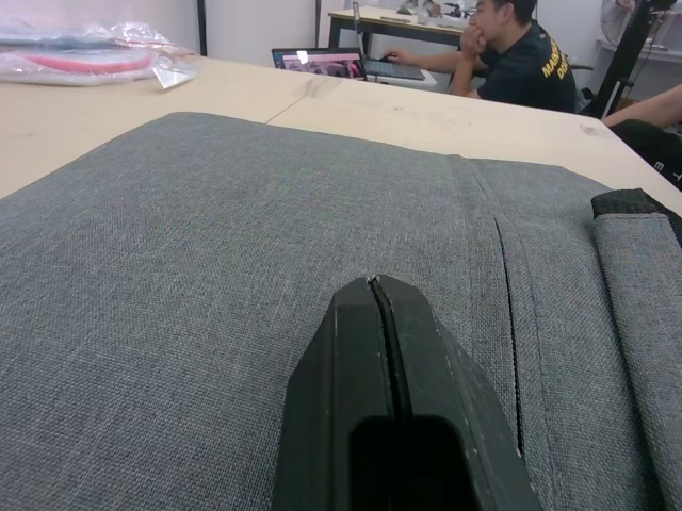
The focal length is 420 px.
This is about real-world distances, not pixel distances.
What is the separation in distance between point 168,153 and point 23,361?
128 mm

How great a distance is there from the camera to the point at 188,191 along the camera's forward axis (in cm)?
16.2

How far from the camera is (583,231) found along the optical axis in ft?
0.50

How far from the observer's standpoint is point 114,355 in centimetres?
9.4

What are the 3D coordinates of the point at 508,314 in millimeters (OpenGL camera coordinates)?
(44, -15, -108)

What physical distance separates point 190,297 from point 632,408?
107mm

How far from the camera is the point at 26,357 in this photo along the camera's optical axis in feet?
0.30

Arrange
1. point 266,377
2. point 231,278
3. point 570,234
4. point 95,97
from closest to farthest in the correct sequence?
point 266,377 < point 231,278 < point 570,234 < point 95,97

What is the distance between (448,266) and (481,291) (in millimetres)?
13

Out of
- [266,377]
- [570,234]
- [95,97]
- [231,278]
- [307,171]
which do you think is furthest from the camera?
[95,97]

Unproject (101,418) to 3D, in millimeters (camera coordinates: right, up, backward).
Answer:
(-47, -32, -82)

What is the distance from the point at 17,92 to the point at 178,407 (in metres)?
0.49

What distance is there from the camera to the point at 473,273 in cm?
12.3

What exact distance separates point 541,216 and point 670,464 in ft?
0.33

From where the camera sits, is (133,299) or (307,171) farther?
(307,171)

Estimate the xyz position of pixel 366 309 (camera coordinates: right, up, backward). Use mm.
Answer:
(5, -10, -77)

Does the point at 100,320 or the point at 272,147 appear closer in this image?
the point at 100,320

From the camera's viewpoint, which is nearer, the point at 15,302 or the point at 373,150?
the point at 15,302

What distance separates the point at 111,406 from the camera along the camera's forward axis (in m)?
0.09

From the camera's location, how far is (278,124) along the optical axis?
431 mm

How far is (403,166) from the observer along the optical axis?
0.652 feet

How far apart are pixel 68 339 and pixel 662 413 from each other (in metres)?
0.13

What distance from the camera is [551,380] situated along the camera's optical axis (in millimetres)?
92
